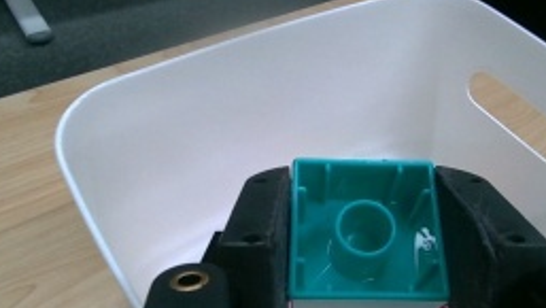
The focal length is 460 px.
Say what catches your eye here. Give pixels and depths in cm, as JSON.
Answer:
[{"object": "teal brick", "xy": [366, 234], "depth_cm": 10.1}]

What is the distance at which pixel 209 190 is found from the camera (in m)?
0.291

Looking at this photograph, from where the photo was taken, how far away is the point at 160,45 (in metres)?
1.525

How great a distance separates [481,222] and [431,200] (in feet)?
0.059

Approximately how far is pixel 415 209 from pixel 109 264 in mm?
95

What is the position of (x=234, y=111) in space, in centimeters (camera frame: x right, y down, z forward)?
(-2.0, -2.3, 26.1)

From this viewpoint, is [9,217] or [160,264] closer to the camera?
[160,264]

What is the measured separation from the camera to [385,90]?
0.333 meters

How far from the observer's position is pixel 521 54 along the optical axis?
0.273 metres

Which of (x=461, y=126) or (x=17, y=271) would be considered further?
(x=461, y=126)

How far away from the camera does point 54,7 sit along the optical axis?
5.237 ft

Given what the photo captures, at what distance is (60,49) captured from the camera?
1.457 metres

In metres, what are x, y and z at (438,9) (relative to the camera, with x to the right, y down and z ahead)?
(0.109, -0.095, 0.300)

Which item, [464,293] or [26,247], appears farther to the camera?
[26,247]

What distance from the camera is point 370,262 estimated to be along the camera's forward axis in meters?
0.089

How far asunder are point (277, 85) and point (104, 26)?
1443 mm

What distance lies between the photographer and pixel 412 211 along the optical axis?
10.3cm

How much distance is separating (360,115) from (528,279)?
0.277m
